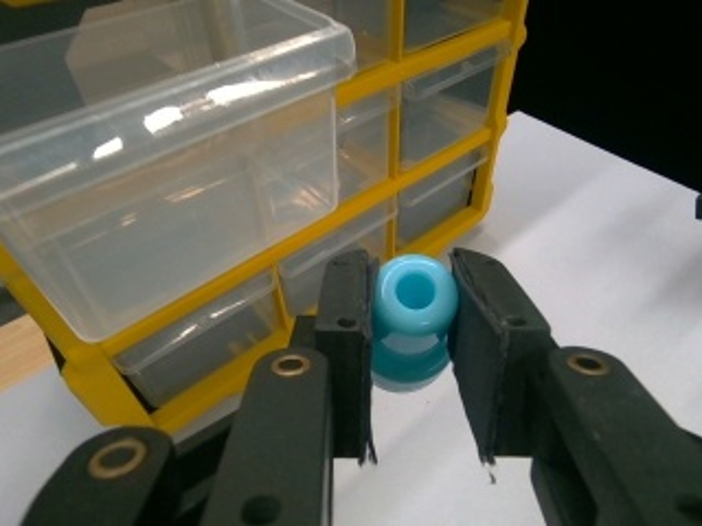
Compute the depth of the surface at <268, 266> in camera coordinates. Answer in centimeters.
33.3 cm
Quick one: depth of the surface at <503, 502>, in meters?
0.324 m
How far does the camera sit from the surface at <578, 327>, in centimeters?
42.3 cm
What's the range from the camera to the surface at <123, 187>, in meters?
0.145 m
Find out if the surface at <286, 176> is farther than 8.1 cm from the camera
yes
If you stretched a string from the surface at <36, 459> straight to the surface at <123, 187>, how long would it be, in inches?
12.4 in
